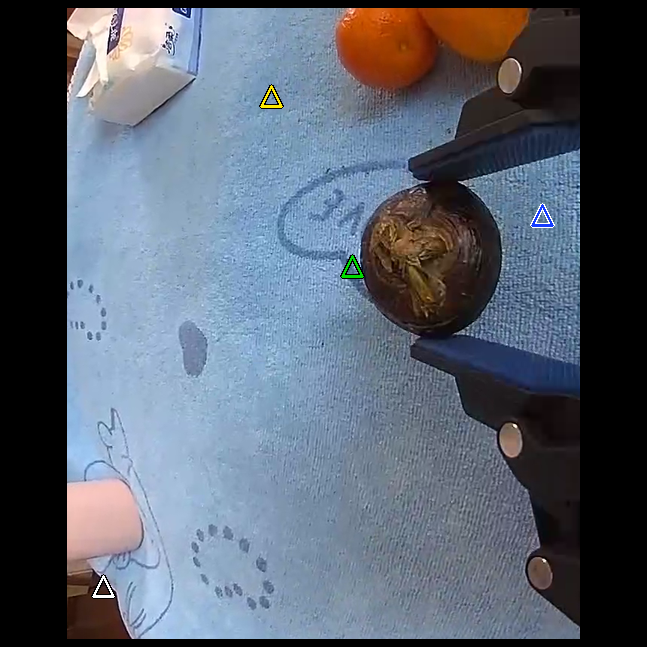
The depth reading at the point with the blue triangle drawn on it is 13.3 cm.
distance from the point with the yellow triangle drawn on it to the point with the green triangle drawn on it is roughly 10.4 cm
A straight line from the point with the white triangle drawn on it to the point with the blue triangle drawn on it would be 325.4 cm long.
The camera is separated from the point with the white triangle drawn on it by 242.0 cm.
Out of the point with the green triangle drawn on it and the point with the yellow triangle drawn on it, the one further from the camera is the point with the yellow triangle drawn on it.
